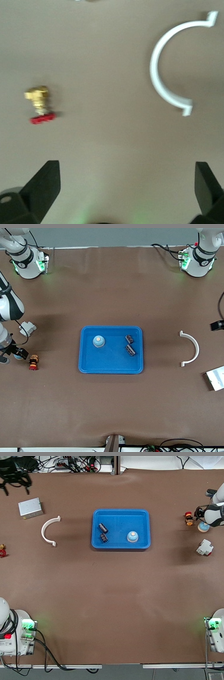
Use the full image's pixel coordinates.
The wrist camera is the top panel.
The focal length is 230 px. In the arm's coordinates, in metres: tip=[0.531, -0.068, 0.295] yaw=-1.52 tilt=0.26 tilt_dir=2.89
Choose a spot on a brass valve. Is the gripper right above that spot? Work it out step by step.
Brass valve: pixel (40, 102)
Going straight down, the gripper lands at: (148, 67)
Offset right in the picture ≈ -0.224 m
Offset up in the picture ≈ -0.071 m
Picture right, in the arm's axes = (cos(yaw), sin(yaw)) = (cos(-1.52), sin(-1.52)) = (0.051, -0.999)
Picture up, in the arm's axes = (-sin(yaw), cos(yaw)) = (0.999, 0.051)
Move = offset right · picture right + offset up · picture up = -0.224 · (0.051, -0.999) + (-0.071) · (0.999, 0.051) = (-0.082, 0.220) m
Goal = tip + move = (0.531, -0.068) + (-0.082, 0.220) = (0.449, 0.152) m
Distance to move = √((-0.082)² + 0.220²) = 0.235 m
Lined up (within 0.02 m)? 0.235 ≥ 0.02, so no
